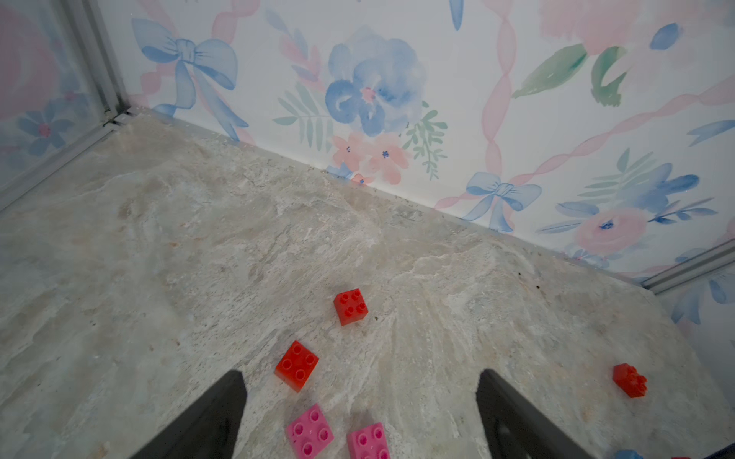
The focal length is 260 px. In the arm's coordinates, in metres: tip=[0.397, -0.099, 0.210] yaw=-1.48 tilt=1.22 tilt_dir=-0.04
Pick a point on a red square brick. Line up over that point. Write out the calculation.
Red square brick: at (296, 365)
Spot straight below the gripper: (295, 435)
Offset right in the picture ≈ -0.007 m
Offset up in the picture ≈ 0.052 m
Picture right, in the arm's axes = (cos(yaw), sin(yaw)) = (cos(-1.48), sin(-1.48)) = (0.091, -0.996)
Picture up, in the arm's axes = (-sin(yaw), cos(yaw)) = (0.996, 0.091)
Move = offset right × picture right + offset up × picture up = -0.007 × (0.091, -0.996) + 0.052 × (0.996, 0.091) = (0.051, 0.012) m
Target = tip + move = (0.397, -0.099) + (0.051, 0.012) = (0.448, -0.087) m
Distance to move = √(0.051² + 0.012²) = 0.052 m
Already lined up (within 0.02 m)? 0.052 ≥ 0.02, so no
